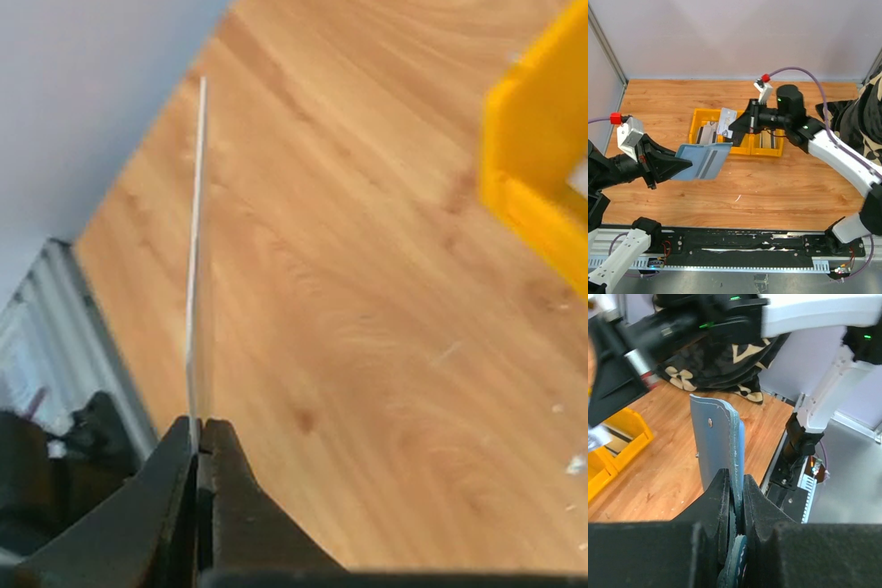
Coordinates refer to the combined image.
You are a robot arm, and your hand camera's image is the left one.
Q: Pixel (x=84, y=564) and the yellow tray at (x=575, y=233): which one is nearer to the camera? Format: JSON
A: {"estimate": "pixel (x=84, y=564)"}
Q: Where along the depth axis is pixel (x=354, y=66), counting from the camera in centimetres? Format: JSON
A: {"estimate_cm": 54.2}
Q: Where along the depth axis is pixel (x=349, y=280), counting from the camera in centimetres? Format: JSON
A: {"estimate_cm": 49.4}
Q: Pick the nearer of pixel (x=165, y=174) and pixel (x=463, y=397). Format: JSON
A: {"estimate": "pixel (x=463, y=397)"}
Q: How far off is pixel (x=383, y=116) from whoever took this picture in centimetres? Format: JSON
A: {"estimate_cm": 51.2}
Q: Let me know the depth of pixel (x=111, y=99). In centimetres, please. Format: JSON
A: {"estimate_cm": 70.8}
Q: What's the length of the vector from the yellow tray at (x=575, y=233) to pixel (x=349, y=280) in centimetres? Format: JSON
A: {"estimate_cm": 16.8}
